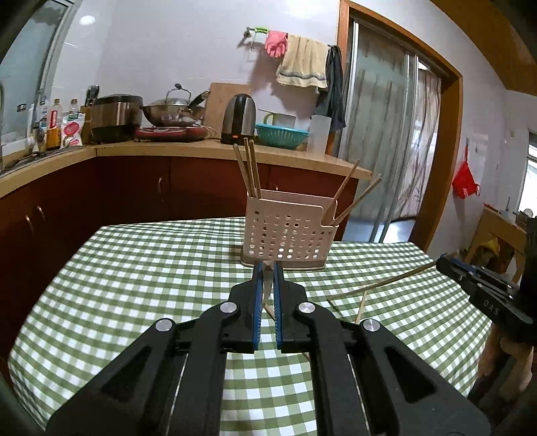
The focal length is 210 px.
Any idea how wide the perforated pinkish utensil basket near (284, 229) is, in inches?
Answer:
Approximately 6.9in.
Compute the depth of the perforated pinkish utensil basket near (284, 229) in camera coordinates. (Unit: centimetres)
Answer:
The depth is 37.4cm.
